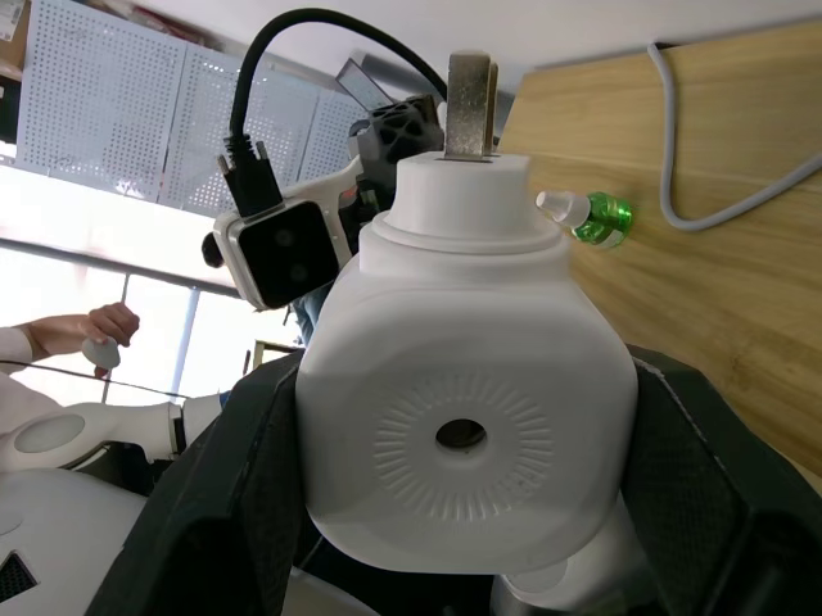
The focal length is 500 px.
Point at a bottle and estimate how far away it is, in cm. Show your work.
Pixel: (597, 218)
Edges: (575, 236), (589, 194)
Span in pixels = √((589 - 575)² + (236 - 194)²) = 44 px
Physical span ≈ 3.7 cm
Distance from the camera = focal length × physical span / span in pixels = 500 × 3.7 / 44 = 42.0 cm
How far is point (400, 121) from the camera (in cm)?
23.4
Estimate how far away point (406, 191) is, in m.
0.082
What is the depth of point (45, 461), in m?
0.298
